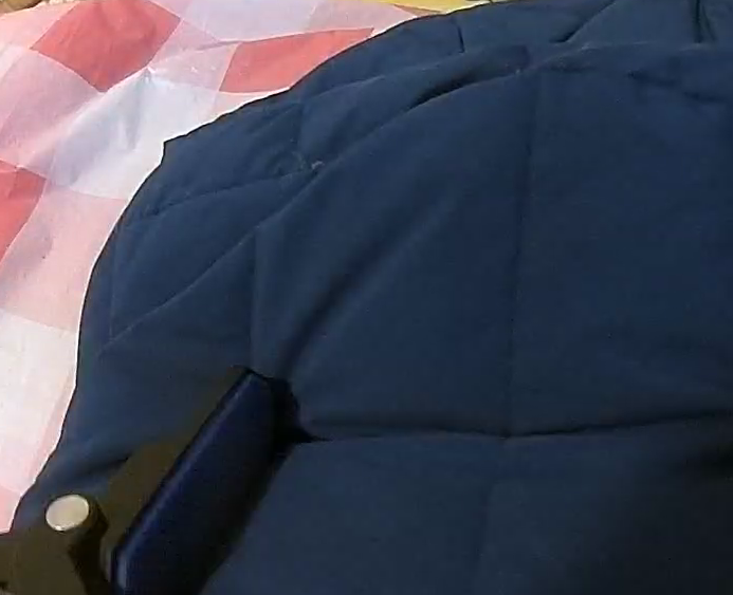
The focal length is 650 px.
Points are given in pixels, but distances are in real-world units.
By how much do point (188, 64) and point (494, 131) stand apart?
18.7cm

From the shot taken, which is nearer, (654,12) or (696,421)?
(696,421)

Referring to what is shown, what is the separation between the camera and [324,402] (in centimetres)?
10.8

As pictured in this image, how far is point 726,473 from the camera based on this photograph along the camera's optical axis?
0.09 metres

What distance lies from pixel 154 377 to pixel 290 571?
0.151ft

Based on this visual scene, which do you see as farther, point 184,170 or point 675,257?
point 184,170

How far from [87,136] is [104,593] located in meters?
0.21

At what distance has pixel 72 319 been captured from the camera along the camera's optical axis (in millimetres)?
197

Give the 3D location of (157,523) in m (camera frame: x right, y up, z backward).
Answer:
(-0.030, -0.031, -0.082)

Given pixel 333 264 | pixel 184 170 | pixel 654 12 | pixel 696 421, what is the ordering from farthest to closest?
1. pixel 654 12
2. pixel 184 170
3. pixel 333 264
4. pixel 696 421

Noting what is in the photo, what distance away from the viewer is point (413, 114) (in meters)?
0.12

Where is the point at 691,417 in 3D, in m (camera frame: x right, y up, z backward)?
(0.048, -0.020, -0.089)

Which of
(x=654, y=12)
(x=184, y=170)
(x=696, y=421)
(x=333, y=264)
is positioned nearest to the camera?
(x=696, y=421)

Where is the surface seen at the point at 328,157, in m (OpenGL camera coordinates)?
(-0.008, 0.026, -0.125)

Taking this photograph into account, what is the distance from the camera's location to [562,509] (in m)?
0.09

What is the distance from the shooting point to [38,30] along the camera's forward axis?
0.26 meters

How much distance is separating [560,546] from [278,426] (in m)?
0.05

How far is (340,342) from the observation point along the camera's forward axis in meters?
0.11

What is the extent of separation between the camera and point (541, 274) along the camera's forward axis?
3.97 inches

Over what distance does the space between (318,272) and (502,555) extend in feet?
0.18

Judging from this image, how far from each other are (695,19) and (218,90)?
0.571 ft

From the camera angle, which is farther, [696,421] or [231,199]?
[231,199]

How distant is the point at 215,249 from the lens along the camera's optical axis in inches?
5.00
